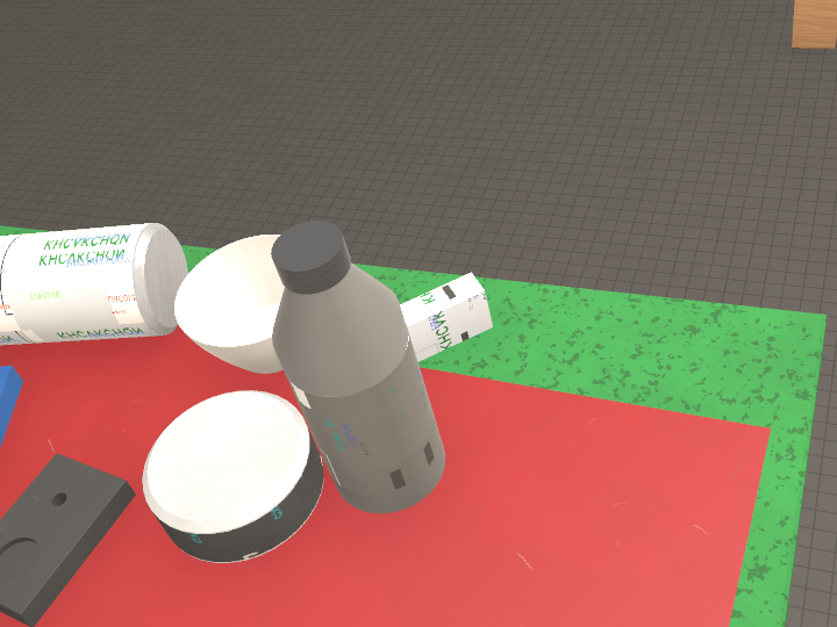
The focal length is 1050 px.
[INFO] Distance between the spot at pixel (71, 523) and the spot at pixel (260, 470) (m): 0.108
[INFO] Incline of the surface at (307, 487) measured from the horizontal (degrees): 90
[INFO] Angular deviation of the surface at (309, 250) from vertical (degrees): 90
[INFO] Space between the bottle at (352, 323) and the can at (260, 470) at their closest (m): 0.004
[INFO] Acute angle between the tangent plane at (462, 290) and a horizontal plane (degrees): 0
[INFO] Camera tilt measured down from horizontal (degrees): 45
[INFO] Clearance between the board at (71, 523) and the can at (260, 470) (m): 0.019
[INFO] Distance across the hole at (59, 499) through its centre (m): 0.008
